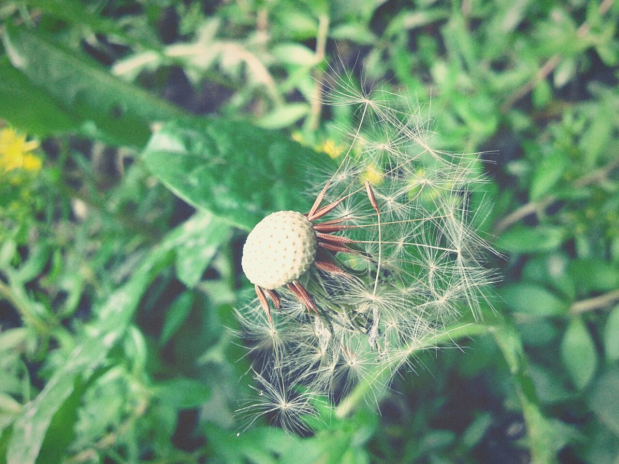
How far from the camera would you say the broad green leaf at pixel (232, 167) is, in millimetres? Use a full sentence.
The range from the camera to the broad green leaf at pixel (232, 167) is 100 mm.

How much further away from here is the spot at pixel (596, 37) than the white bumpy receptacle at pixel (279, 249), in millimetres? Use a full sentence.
Relative to the white bumpy receptacle at pixel (279, 249), the spot at pixel (596, 37) is further back by 52 mm.

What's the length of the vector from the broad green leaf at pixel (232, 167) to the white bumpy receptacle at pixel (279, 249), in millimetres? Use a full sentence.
The actual distance between the broad green leaf at pixel (232, 167) and the white bumpy receptacle at pixel (279, 249) is close to 32 mm.

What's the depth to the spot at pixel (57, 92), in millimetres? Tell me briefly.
The depth of the spot at pixel (57, 92) is 135 mm.

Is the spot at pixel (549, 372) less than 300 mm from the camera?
Yes

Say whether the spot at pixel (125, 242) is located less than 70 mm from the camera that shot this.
No

